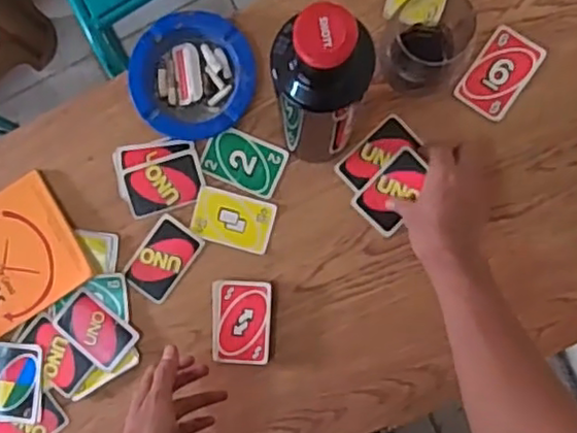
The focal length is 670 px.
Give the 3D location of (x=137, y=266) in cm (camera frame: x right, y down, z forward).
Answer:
(-16.2, 5.4, 70.1)

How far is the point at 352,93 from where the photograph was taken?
49.3 cm

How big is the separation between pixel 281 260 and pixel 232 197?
8.4 centimetres

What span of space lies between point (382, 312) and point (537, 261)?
0.527ft

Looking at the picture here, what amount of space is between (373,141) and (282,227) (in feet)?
0.422

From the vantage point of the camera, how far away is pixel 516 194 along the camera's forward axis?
0.696 m

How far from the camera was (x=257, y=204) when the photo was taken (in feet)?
2.315

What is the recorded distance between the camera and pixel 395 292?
0.691 meters

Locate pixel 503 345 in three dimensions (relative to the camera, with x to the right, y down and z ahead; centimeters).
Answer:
(15.6, 9.6, 49.3)

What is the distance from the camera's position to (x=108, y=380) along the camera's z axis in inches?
27.02

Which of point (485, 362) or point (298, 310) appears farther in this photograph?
point (298, 310)

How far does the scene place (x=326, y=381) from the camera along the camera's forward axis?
0.691 meters

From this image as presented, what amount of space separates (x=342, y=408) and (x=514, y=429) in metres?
0.265

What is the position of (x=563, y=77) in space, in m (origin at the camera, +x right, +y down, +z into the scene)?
(0.273, -0.136, 0.706)

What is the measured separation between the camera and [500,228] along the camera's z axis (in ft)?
2.269

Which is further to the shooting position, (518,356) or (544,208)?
(544,208)

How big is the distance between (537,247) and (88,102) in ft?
1.608

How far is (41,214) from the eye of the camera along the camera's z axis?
695 millimetres

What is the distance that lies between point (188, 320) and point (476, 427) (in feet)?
1.086

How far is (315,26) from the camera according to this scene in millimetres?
428

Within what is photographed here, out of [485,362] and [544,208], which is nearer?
[485,362]
